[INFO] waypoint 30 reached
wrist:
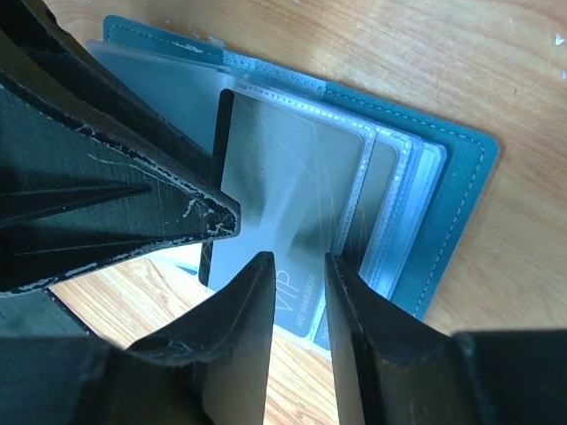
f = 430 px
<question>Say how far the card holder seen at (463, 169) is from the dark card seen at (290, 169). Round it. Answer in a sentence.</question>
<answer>The distance from the card holder seen at (463, 169) to the dark card seen at (290, 169) is 2 inches.</answer>
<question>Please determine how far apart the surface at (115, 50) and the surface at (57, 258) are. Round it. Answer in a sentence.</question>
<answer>From the surface at (115, 50) to the surface at (57, 258) it is 3 inches.</answer>
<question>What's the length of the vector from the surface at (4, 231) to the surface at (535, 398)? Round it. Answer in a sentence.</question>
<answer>Measured point to point, the surface at (4, 231) and the surface at (535, 398) are 6 inches apart.</answer>
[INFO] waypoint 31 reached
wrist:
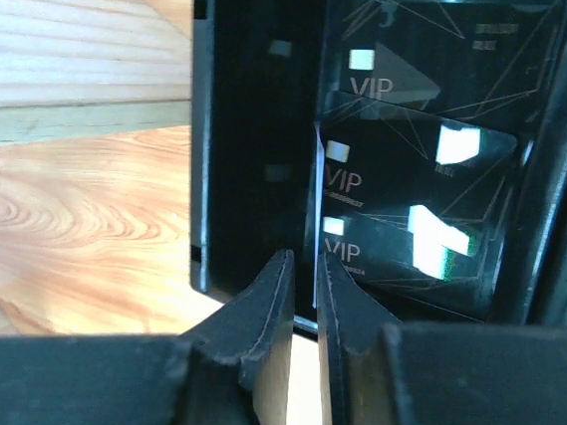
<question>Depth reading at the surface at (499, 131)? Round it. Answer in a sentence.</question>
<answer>The camera is separated from the surface at (499, 131) by 7 inches.</answer>
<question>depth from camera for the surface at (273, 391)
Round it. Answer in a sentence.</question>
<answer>The camera is separated from the surface at (273, 391) by 3 inches.</answer>
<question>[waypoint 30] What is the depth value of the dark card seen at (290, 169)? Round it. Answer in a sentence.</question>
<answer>The distance from the camera to the dark card seen at (290, 169) is 6 inches.</answer>
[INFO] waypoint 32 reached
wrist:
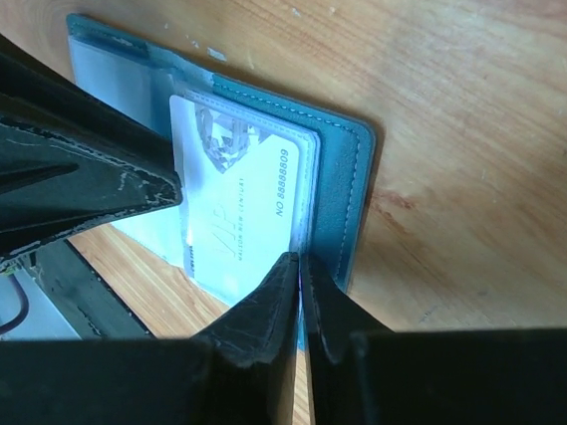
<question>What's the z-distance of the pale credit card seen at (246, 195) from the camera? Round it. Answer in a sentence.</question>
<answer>From where the picture was taken, the pale credit card seen at (246, 195) is about 6 inches away.</answer>
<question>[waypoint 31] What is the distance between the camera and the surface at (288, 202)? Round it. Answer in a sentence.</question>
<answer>The estimated depth of the surface at (288, 202) from the camera is 8 inches.</answer>
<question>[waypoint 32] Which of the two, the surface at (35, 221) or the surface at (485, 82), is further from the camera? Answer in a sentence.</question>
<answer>From the camera's viewpoint, the farther of the surface at (35, 221) and the surface at (485, 82) is the surface at (35, 221).</answer>
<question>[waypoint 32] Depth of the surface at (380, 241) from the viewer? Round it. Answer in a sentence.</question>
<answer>The distance from the camera to the surface at (380, 241) is 5 inches.</answer>
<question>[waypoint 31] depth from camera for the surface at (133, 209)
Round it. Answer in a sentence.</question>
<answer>The distance from the camera to the surface at (133, 209) is 12 inches.</answer>
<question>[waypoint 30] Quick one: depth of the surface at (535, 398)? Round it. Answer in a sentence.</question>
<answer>From the lens, the surface at (535, 398) is about 1 inch away.</answer>
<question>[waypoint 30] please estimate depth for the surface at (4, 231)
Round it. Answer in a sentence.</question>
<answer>The camera is separated from the surface at (4, 231) by 5 inches.</answer>
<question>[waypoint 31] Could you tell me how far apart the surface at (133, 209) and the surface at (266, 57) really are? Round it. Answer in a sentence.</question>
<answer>Measured in 3D, the distance from the surface at (133, 209) to the surface at (266, 57) is 7 inches.</answer>
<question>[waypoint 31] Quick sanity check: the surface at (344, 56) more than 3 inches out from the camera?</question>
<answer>yes</answer>
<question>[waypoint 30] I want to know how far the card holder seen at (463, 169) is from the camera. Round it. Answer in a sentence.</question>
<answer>Relative to the camera, the card holder seen at (463, 169) sits at a depth of 5 inches.</answer>
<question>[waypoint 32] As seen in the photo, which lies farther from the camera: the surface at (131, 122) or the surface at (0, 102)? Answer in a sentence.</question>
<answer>Measured from the camera, the farther of the surface at (131, 122) and the surface at (0, 102) is the surface at (131, 122).</answer>
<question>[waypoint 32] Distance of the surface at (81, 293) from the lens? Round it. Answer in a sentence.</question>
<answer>Relative to the camera, the surface at (81, 293) sits at a depth of 14 inches.</answer>
